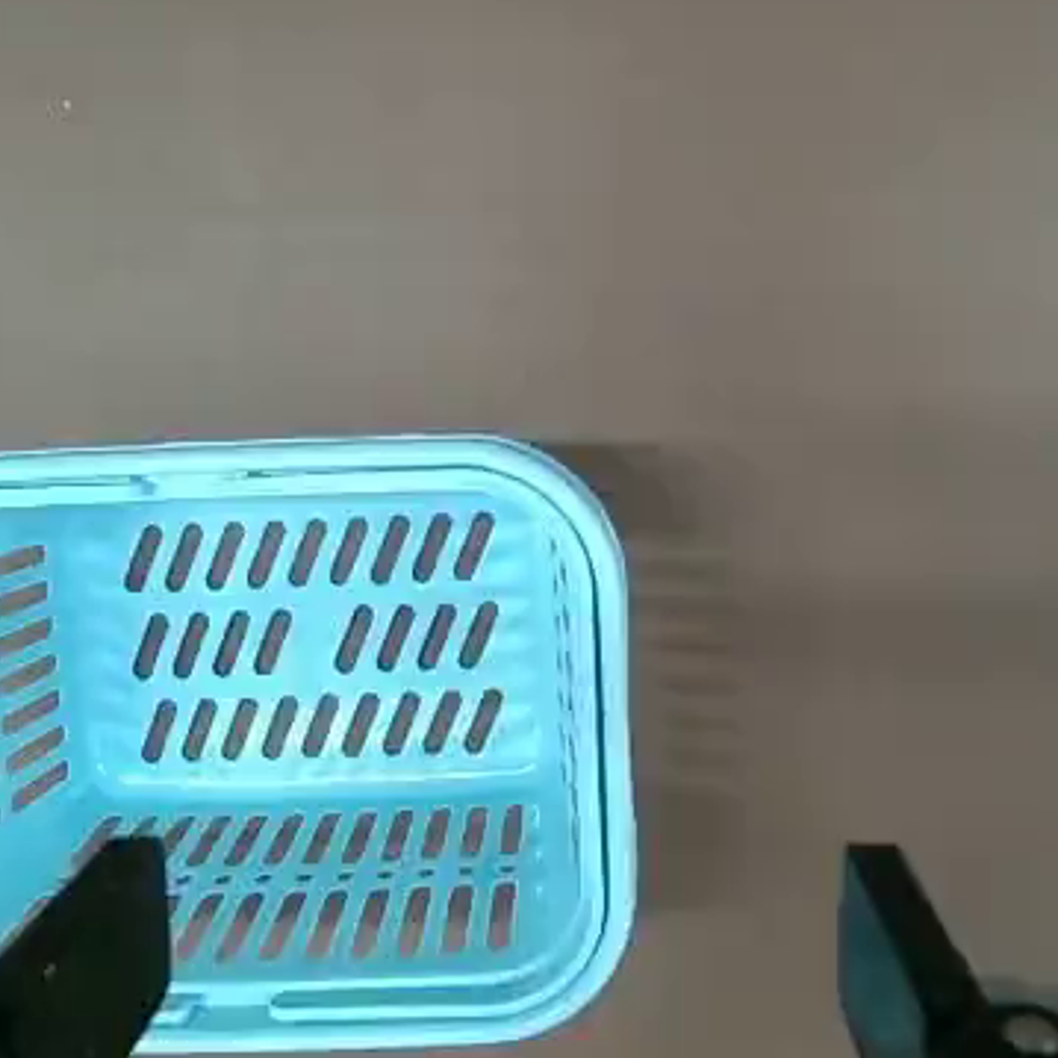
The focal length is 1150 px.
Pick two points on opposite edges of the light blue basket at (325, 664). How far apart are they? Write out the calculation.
Real size ≈ 23.6 cm
Edge pixels: (191, 445), (212, 1049)
Size in pixels = sqrt((212 - 191)^2 + (1049 - 445)^2) = 604 px
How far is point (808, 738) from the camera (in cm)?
60.8
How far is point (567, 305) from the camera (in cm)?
58.2
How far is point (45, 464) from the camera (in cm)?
41.8
